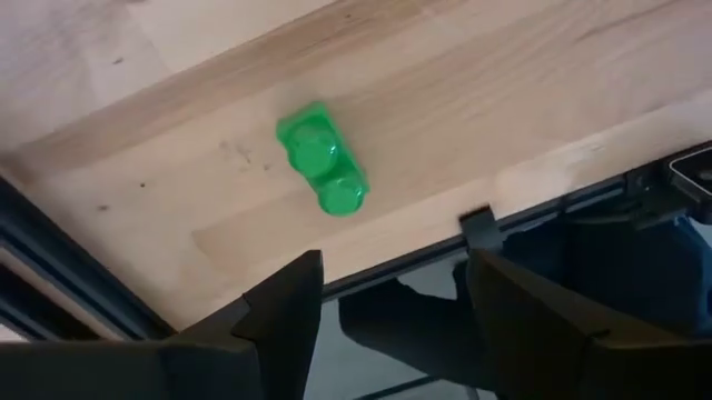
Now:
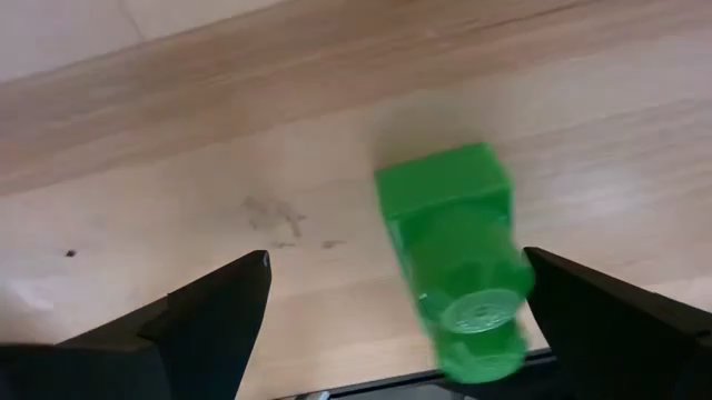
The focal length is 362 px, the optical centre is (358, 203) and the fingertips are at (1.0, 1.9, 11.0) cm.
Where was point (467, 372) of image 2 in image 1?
[334, 202]
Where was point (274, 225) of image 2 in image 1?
[236, 158]
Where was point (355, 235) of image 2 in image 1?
[278, 159]
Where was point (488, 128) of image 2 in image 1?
[316, 93]
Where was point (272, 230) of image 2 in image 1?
[235, 161]
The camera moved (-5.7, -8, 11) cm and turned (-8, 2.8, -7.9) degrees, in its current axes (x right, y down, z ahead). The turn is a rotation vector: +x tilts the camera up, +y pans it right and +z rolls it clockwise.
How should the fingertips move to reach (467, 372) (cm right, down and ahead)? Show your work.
Same point in image 1: (334, 202)
Lens distortion: small
Without the rotation = (334, 202) rotated by (8, -2.8, 7.9) degrees = (320, 147)
Parallax in y = 147 - 372 = -225 px
Pixels from centre = 147 - 203 = -56 px
Depth = (focal length * move down - pixels from centre * move ahead) / parallax = (362 * (-8) - (-56) * 11) / (-225) = (-2896 - (-616)) / (-225) = -2280 / (-225) = 10.1 cm
Right of the camera = (x - centre x) * depth / focal length = (467 - 358) * 10.1 / 362 = 3.0 cm
Down from the camera = (y - centre y) * depth / focal length = (372 - 203) * 10.1 / 362 = 4.7 cm
From the fingertips = (right, down, depth) - fingertips = (3.0, 4.7, 10.1) - (1.0, 1.9, 11.0) = (2.0, 2.8, -0.9) cm
Between the fingers? no
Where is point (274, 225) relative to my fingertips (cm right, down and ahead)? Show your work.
Same point in image 1: (236, 158)
Lens distortion: small
Without the rotation = (236, 158) rotated by (8, -2.8, 7.9) degrees = (223, 86)
Parallax in y = 86 - 225 = -139 px
Pixels from centre = 86 - 203 = -117 px
Depth = (focal length * move down - pixels from centre * move ahead) / parallax = (362 * (-8) - (-117) * 11) / (-139) = (-2896 - (-1287)) / (-139) = -1609 / (-139) = 11.6 cm
Right of the camera = (x - centre x) * depth / focal length = (274 - 358) * 11.6 / 362 = -2.7 cm
Down from the camera = (y - centre y) * depth / focal length = (225 - 203) * 11.6 / 362 = 0.7 cm
From the fingertips = (right, down, depth) - fingertips = (-2.7, 0.7, 11.6) - (1.0, 1.9, 11.0) = (-3.7, -1.2, 0.6) cm
Between the fingers? maybe
